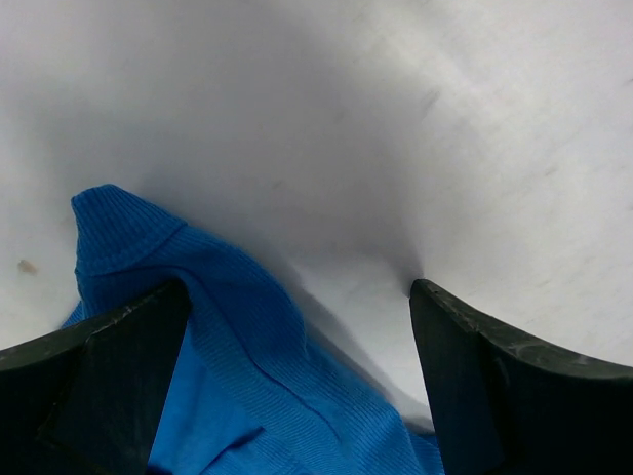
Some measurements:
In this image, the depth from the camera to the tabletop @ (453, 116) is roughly 11.7cm.
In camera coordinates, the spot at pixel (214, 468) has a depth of 17.7cm.
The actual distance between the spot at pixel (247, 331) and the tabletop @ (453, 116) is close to 9.7cm.
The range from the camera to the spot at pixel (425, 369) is 12.9cm.
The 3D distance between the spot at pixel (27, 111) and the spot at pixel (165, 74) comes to 4.5cm.
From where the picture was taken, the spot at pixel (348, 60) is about 11.0cm away.
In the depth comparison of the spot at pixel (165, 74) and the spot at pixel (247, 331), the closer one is the spot at pixel (165, 74).
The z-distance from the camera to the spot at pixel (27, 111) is 11.8cm.
